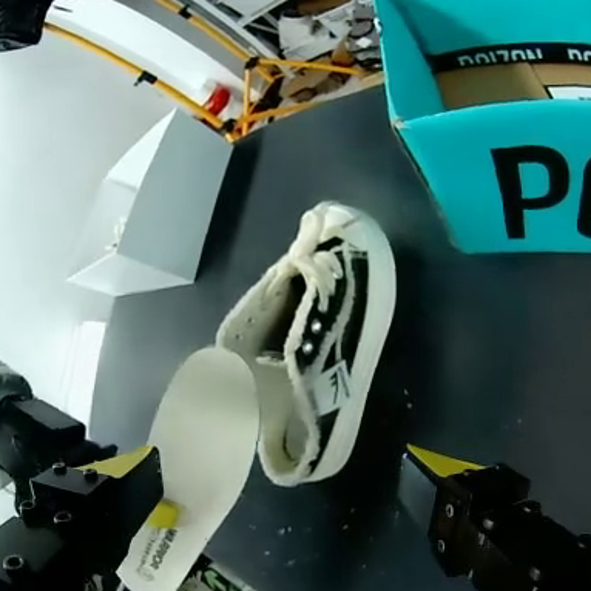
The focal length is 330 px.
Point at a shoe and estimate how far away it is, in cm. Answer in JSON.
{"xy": [309, 327], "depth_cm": 23.1}
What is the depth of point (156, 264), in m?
0.451
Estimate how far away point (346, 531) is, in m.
0.257
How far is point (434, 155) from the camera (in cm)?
14.5
